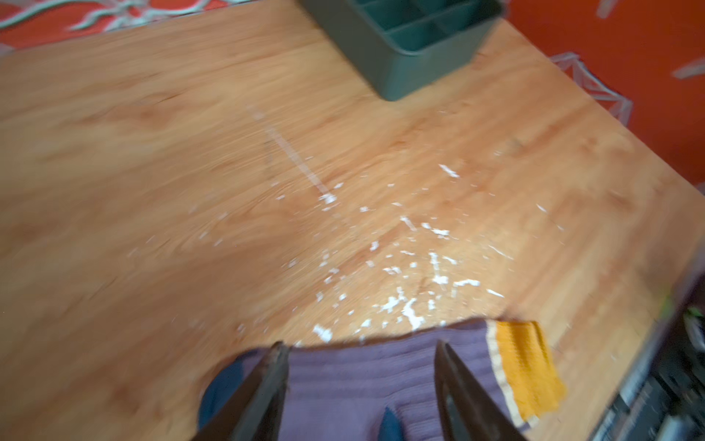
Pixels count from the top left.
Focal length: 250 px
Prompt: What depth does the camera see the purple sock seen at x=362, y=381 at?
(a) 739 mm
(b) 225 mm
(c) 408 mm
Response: b

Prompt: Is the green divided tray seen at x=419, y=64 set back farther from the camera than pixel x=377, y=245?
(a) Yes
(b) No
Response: a

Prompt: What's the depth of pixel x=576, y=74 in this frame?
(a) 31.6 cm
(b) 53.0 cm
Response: b

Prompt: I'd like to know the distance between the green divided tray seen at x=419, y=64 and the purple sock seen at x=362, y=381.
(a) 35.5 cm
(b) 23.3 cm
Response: a

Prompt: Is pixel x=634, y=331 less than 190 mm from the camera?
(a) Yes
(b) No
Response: b

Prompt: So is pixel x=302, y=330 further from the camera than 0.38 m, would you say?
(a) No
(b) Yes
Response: a

